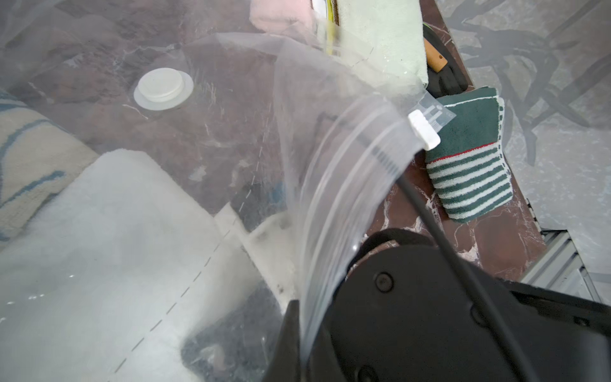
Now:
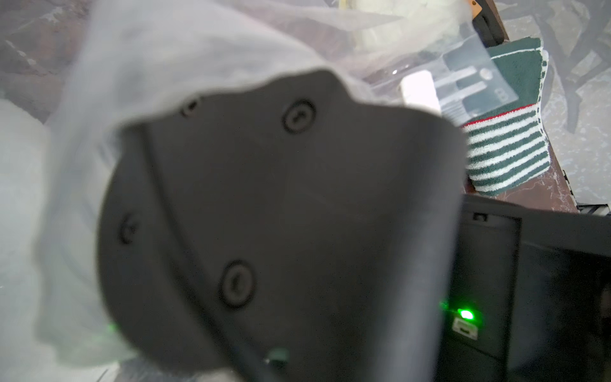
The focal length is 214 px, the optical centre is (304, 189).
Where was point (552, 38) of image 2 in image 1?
[509, 85]
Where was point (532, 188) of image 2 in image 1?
[500, 215]
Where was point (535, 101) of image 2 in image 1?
[495, 139]
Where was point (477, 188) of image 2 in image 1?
[450, 215]
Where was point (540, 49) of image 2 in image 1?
[497, 97]
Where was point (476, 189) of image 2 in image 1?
[449, 216]
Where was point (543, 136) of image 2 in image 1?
[505, 170]
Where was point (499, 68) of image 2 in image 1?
[463, 113]
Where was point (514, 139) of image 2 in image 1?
[479, 172]
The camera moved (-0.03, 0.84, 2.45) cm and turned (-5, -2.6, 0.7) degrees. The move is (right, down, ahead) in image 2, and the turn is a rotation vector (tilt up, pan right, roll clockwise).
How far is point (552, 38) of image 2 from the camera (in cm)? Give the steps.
In image 1: (509, 85)
Lens distortion: small, but non-square pixels can throw off triangulation
Depth ≈ 39.7 cm
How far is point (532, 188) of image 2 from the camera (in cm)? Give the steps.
In image 1: (500, 215)
Lens distortion: small
Without the rotation = (500, 215) rotated by (5, 2.6, -0.7) degrees = (517, 194)
Parallax in x = 517 - 532 = -15 px
Pixels from centre = 517 - 304 = 213 px
Depth = (focal length · move right - pixels from centre · move ahead) / parallax = (214 · (-0.03) - 213 · 2.45) / (-15) = (-6.42 - 521.85) / (-15) = -528.27 / (-15) = 35.2 cm
